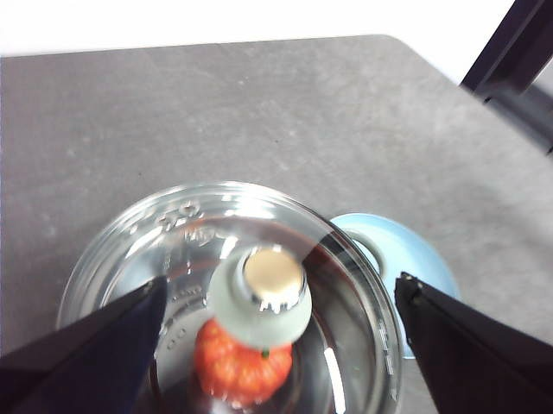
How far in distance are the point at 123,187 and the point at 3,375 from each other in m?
0.46

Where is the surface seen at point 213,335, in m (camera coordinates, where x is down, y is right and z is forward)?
(0.097, -0.052, 0.298)

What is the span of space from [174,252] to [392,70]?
0.73m

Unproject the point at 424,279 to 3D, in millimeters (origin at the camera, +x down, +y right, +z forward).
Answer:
(94, 183, 508)

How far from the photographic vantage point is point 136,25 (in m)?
0.66

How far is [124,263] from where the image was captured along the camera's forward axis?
0.993 ft

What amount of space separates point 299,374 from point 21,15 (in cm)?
60.6

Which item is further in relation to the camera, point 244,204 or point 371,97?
point 371,97

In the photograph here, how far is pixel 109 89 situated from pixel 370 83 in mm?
504

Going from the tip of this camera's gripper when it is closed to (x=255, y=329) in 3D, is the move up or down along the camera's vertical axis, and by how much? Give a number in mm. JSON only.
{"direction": "down", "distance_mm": 49}

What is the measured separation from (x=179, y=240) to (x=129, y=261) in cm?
4.5

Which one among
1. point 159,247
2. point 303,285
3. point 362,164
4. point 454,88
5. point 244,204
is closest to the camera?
point 303,285

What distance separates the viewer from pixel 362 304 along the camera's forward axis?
1.106 ft

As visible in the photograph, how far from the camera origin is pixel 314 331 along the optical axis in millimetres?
380

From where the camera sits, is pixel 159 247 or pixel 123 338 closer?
pixel 123 338

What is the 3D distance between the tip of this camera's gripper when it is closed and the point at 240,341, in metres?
0.13

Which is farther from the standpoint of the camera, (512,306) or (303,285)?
(512,306)

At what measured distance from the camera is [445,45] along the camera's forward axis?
1.13 m

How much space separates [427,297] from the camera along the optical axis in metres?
0.11

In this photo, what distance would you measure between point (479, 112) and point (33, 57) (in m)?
0.85

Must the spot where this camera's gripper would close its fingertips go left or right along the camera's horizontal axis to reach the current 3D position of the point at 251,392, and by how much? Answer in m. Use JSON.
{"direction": "left", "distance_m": 0.024}

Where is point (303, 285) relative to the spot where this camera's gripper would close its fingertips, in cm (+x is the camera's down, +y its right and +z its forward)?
(2.3, 1.3, 11.8)

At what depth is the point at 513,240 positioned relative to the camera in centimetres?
62.0

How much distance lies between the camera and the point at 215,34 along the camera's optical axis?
29.54 inches

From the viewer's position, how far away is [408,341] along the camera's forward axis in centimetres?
12.8

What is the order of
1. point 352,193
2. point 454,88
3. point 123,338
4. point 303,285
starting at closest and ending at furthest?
1. point 123,338
2. point 303,285
3. point 352,193
4. point 454,88

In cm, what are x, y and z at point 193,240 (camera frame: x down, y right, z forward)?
(2.9, -7.9, 34.3)
